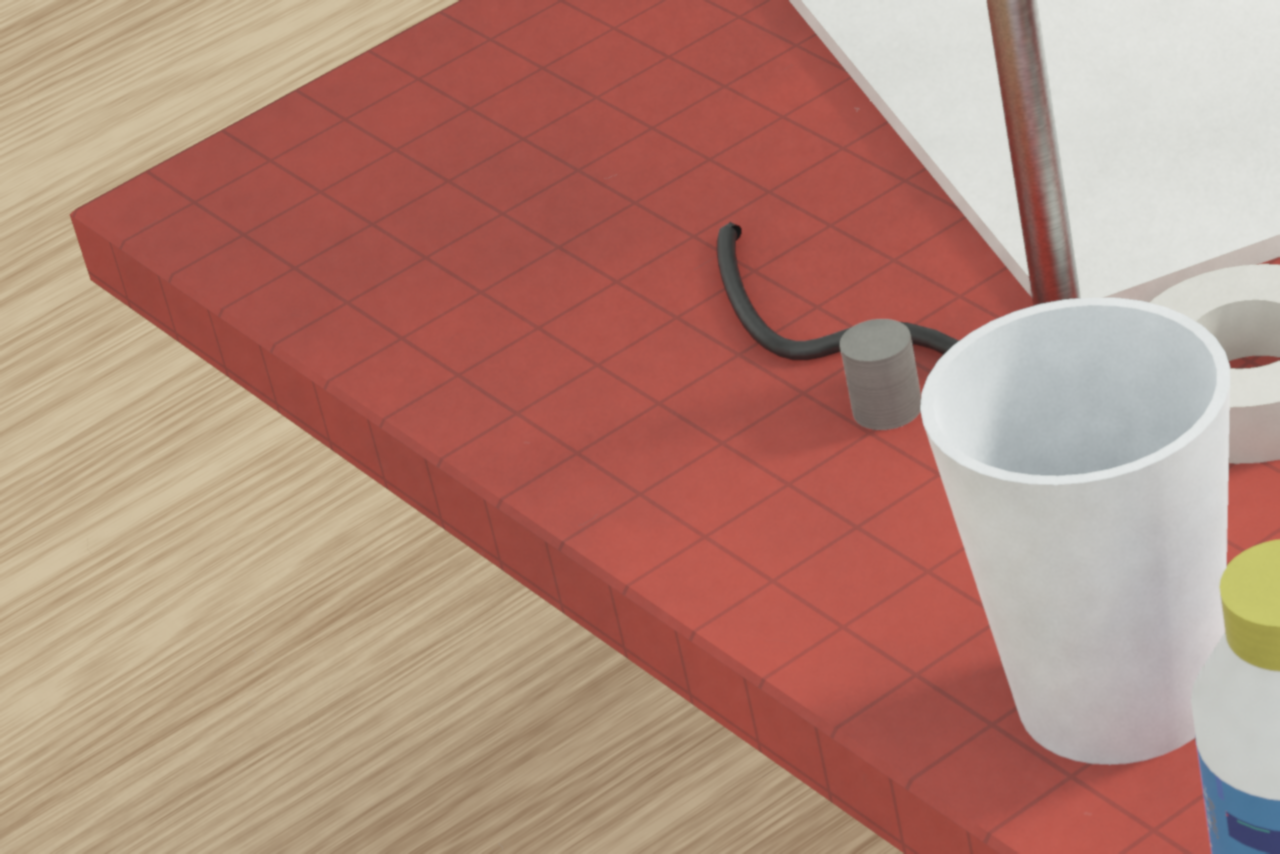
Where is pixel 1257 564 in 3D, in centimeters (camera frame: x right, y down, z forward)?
(13.5, 3.0, 89.6)

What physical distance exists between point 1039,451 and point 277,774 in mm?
1096

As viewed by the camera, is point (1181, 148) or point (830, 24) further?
point (830, 24)

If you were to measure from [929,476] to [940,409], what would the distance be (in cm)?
13.2

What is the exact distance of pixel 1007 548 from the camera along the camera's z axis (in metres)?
0.966

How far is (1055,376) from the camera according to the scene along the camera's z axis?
1008 mm

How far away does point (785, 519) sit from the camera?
1111mm

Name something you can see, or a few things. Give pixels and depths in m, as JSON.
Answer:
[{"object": "cap", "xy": [881, 374], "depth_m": 1.124}]

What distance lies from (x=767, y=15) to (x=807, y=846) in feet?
2.311

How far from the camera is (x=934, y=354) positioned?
1.160 metres

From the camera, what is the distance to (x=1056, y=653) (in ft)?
3.232

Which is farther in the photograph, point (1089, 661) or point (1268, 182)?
point (1268, 182)

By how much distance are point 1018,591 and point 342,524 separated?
127.1 centimetres

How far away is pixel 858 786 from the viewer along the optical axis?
103.9cm

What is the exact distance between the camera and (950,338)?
1.155 meters

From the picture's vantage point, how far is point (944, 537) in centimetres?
109.2

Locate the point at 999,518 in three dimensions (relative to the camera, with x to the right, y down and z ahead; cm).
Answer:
(8.4, 2.1, 96.0)

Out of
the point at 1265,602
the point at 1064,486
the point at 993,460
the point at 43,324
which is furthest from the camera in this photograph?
the point at 43,324
